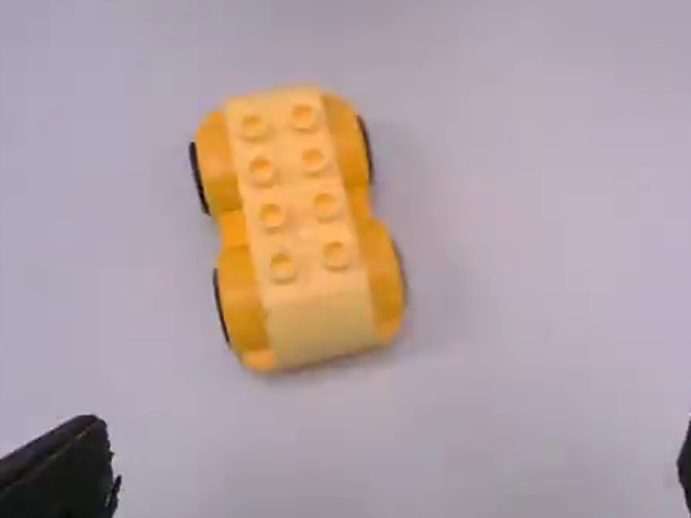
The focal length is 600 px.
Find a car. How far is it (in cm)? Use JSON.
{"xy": [294, 212], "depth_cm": 18.2}
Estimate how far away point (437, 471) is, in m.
0.195
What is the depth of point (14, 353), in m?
0.196
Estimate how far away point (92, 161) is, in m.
0.225
